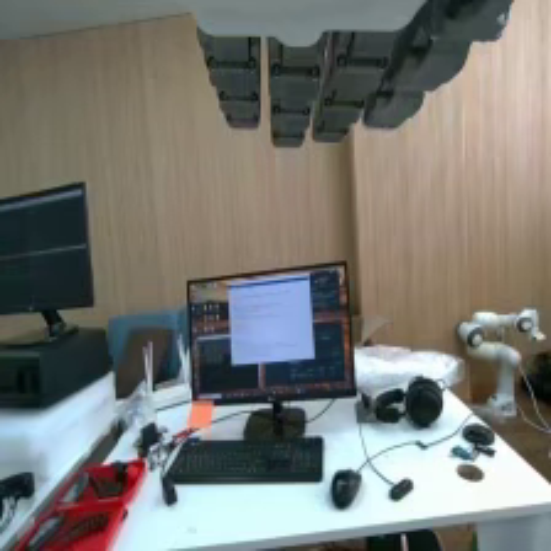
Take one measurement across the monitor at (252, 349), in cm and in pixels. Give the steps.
Physical span ≈ 52.8 cm
Edges: (192, 354), (351, 341)
Apparent span = √((351 − 192)² + (354 − 341)²) = 160 px
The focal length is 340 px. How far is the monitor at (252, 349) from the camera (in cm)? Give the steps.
Distance = focal length × physical span / apparent span = 340 × 52.8 / 160 = 112.2 cm
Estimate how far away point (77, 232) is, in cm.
109.4
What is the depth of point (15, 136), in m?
2.68
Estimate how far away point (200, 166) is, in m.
2.69
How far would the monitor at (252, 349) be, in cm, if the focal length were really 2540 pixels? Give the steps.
Distance = focal length × physical span / apparent span = 2540 × 52.8 / 160 = 838.2 cm
